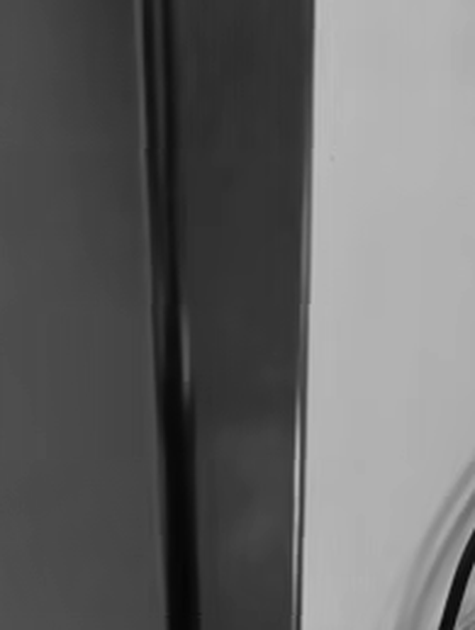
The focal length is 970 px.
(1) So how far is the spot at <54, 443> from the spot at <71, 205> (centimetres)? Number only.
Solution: 3
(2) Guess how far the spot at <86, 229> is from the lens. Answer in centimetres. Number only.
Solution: 12
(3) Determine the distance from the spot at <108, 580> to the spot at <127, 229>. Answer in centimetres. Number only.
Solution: 5
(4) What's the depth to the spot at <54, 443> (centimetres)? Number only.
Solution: 13
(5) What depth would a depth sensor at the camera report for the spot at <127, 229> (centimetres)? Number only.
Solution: 13
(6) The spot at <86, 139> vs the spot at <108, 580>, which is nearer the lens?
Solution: spot at <86, 139>
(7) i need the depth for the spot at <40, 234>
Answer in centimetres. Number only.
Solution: 12
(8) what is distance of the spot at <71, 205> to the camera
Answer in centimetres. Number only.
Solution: 12
